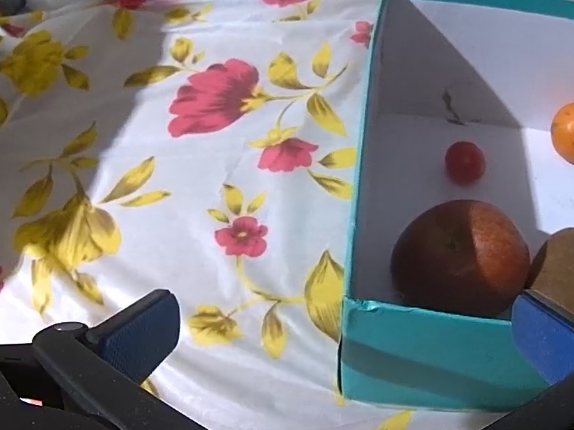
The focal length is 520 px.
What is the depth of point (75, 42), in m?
0.407
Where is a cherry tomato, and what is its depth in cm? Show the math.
Position in the image: (465, 162)
Opposite edges: (465, 140), (465, 186)
Apparent size = 186 - 140 = 46 px
Physical size ≈ 2.9 cm
Depth = focal length * physical size / apparent size = 520 * 2.9 / 46 = 32.8 cm
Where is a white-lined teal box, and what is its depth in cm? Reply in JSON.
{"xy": [364, 155], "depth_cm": 20.3}
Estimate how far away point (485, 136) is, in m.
0.359
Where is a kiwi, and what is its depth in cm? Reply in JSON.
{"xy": [572, 270], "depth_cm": 24.7}
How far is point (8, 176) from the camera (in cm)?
32.7
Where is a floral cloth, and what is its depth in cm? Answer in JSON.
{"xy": [134, 141], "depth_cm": 35.3}
